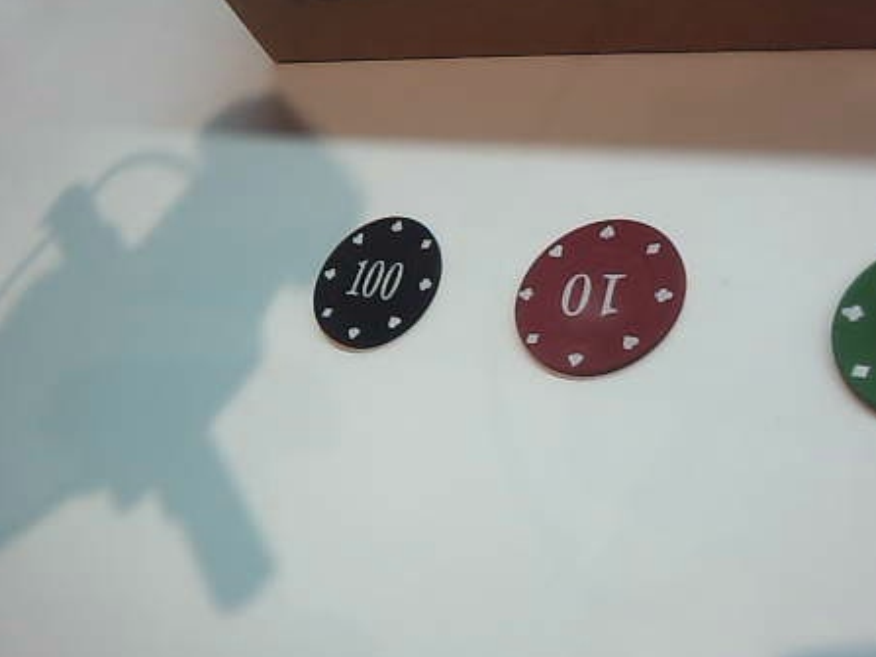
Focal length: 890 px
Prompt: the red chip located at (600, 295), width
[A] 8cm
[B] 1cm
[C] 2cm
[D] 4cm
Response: D

